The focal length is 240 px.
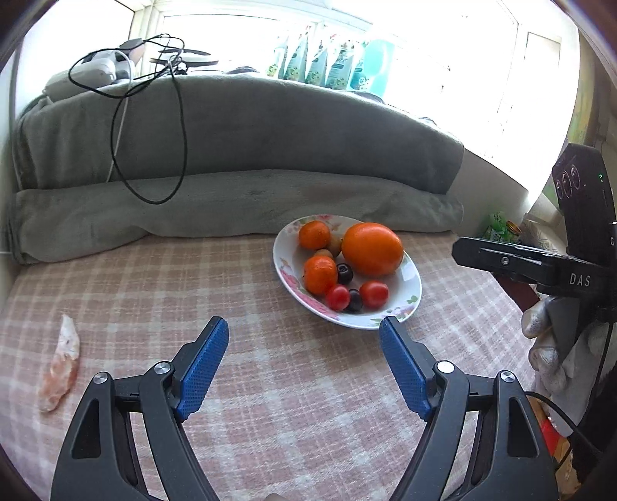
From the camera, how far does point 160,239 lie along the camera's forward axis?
26.6cm

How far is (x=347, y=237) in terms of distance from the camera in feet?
0.883

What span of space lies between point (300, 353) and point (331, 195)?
0.226 metres

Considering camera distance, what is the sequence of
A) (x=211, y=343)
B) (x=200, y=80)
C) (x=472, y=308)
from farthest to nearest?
(x=472, y=308) → (x=200, y=80) → (x=211, y=343)

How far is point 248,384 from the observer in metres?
0.172

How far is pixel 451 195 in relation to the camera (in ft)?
1.520

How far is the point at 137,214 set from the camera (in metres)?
0.229

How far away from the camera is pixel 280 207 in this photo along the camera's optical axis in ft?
0.999

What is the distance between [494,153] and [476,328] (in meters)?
1.988

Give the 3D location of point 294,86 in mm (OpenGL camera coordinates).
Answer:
(-12, 215, -243)

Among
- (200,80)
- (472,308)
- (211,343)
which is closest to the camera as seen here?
(211,343)

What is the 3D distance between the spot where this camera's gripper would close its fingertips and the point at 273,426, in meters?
0.100

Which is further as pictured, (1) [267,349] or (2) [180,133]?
(2) [180,133]

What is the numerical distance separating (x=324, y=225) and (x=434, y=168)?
0.983ft

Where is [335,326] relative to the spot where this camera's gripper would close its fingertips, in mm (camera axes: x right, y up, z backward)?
(32, -37, -103)

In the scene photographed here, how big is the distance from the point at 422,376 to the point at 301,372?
0.470 ft

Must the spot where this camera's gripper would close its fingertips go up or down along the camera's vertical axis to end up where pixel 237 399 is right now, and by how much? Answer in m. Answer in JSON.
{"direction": "down", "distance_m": 0.080}

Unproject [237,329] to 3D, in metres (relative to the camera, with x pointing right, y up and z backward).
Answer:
(-0.062, -0.068, -0.209)

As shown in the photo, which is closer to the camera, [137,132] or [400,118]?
[137,132]

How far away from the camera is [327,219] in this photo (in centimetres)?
32.1

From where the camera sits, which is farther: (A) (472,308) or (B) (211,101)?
(A) (472,308)

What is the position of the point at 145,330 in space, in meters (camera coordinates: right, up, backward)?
(-0.149, -0.070, -0.179)

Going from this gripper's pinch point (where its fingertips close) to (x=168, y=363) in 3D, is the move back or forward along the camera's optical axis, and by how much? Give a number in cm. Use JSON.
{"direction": "back", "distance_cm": 5.8}

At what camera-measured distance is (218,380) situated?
0.168 metres

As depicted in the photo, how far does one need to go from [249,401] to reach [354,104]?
36.8 cm

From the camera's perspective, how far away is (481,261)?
0.116 metres

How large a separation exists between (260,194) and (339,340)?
195 millimetres
